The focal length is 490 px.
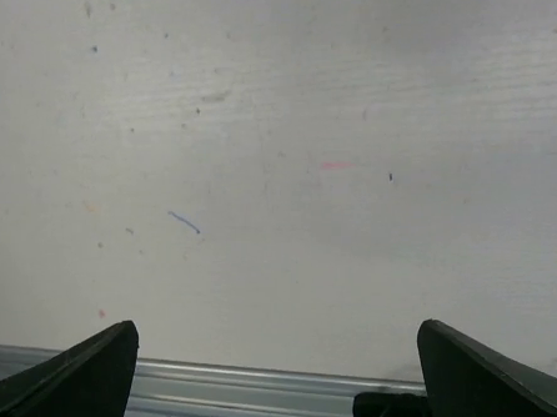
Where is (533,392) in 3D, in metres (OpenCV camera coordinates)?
(0.047, 0.034, 0.087)

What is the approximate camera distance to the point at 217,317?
35.9 cm

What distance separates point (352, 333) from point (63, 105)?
0.777 feet

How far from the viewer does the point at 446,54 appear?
0.760ft

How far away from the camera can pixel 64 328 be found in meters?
0.411

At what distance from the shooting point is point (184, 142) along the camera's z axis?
291mm

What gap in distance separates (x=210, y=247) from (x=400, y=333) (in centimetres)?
13.9

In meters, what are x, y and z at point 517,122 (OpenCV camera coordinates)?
(0.116, -0.042, 0.239)

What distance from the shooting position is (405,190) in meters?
0.272

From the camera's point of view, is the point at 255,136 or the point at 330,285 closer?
the point at 255,136

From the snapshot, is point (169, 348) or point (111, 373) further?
point (169, 348)

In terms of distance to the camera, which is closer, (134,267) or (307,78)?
(307,78)

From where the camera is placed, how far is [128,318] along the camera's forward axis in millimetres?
384

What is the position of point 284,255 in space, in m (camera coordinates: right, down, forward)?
(0.004, 0.030, 0.315)

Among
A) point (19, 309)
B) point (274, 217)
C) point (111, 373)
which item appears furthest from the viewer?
point (19, 309)

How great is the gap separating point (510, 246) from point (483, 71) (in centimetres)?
10.1

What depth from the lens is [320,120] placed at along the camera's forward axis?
263mm

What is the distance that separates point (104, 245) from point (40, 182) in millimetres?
60

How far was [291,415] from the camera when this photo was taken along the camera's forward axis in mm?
389

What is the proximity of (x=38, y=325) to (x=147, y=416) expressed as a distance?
0.417 ft

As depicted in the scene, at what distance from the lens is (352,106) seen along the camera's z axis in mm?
255

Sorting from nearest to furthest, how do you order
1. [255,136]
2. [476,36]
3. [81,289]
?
[476,36]
[255,136]
[81,289]
